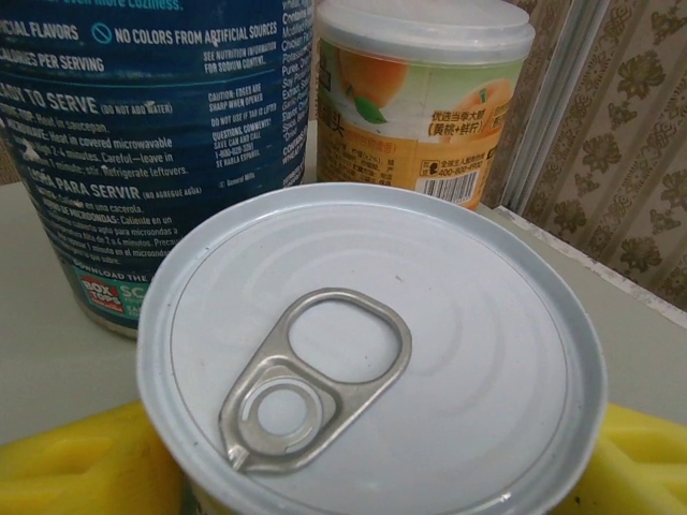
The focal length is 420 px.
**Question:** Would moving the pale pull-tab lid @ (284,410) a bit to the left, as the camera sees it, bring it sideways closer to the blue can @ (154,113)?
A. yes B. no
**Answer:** A.

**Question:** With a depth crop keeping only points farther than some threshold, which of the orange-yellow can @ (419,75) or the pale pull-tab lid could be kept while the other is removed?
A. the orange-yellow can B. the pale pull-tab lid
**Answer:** A.

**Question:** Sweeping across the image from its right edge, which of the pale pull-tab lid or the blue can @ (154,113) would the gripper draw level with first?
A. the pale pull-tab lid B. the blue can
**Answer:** A.

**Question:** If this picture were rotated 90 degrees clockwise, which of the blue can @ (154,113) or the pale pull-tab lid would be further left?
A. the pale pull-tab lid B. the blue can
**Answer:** A.

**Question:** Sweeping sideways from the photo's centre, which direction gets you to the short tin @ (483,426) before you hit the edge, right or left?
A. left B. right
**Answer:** B.

